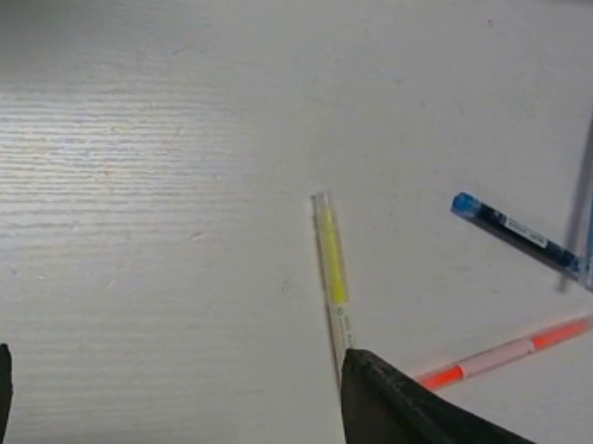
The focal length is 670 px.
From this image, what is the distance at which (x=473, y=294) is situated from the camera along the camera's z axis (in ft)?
1.193

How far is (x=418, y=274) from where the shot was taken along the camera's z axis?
13.73 inches

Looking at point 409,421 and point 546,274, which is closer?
point 409,421

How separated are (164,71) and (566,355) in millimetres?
269

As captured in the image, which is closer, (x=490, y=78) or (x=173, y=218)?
(x=173, y=218)

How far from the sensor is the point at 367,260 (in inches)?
13.21

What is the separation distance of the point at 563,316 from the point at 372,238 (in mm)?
131

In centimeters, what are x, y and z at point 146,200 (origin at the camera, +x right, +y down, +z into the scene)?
(-6.6, -1.0, 28.6)

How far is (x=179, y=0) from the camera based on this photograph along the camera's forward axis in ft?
0.998

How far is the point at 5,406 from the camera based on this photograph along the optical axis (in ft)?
0.452

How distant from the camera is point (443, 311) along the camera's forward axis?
1.160 feet

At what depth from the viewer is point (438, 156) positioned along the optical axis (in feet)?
1.187

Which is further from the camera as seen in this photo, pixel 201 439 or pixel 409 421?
pixel 201 439

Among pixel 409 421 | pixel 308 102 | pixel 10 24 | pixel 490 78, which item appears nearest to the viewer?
pixel 409 421

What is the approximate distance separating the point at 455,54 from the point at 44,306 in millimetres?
248

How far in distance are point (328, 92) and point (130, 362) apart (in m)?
0.161

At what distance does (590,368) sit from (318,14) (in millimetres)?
249

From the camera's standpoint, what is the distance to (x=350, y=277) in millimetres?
330

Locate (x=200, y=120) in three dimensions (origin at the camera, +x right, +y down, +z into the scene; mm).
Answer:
(-44, -45, 302)

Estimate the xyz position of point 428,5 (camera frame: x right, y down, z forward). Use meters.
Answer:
(0.066, -0.111, 0.368)

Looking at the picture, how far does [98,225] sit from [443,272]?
18.0cm

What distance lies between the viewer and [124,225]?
0.281m

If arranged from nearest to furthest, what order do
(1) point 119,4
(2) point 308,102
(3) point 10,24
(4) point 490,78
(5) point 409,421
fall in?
1. (5) point 409,421
2. (3) point 10,24
3. (1) point 119,4
4. (2) point 308,102
5. (4) point 490,78
